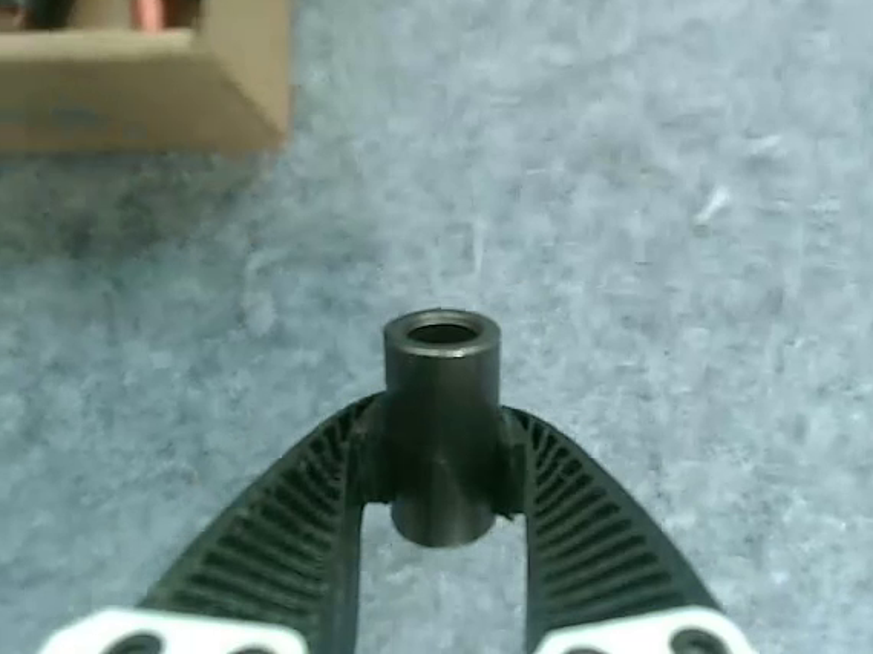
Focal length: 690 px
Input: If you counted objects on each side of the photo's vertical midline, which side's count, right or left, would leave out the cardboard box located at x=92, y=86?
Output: right
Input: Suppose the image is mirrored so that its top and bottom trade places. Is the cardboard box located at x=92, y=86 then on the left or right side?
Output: left
